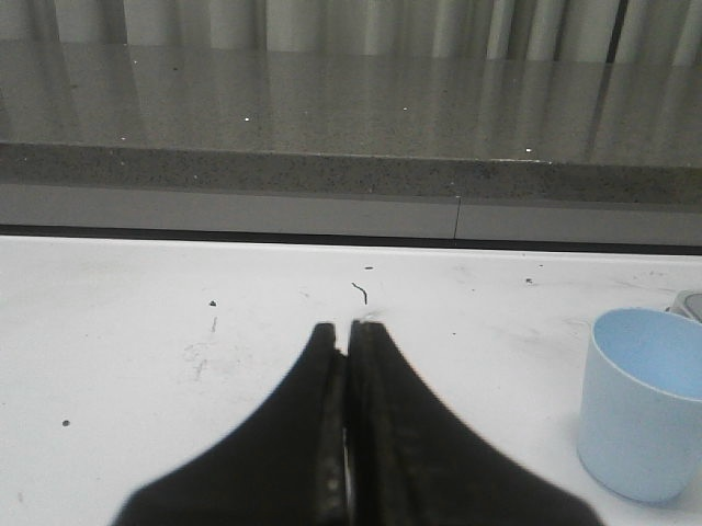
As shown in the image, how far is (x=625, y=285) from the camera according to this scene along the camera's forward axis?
0.493 metres

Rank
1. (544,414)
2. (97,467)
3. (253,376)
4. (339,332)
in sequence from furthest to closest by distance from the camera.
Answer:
1. (339,332)
2. (253,376)
3. (544,414)
4. (97,467)

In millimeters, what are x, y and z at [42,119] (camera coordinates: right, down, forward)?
(-327, -126, 573)

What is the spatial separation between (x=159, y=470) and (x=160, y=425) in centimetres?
3.0

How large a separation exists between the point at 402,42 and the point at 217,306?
853 mm

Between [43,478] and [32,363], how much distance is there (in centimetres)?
10.6

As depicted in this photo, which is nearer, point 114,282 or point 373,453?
point 373,453

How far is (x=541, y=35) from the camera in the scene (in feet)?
3.574

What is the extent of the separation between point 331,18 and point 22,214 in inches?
30.30

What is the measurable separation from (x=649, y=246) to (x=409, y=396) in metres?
0.551

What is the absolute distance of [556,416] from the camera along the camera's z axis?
0.345 metres

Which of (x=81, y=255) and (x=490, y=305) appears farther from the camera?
(x=81, y=255)

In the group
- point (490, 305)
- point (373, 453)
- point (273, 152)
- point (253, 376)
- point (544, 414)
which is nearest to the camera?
point (373, 453)

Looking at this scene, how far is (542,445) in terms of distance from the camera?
323 mm

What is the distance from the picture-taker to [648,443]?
0.264m

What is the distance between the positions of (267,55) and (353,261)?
67.6cm

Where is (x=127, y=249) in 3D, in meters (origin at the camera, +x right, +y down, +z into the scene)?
(-0.216, 0.010, 0.522)

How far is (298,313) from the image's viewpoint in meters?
0.436

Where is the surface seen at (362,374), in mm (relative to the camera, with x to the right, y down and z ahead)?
(2, 25, 99)

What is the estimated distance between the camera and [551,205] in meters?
0.531

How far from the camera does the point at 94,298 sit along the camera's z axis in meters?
0.446

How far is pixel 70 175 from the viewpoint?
51.9 centimetres

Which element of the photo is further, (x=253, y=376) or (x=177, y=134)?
(x=177, y=134)
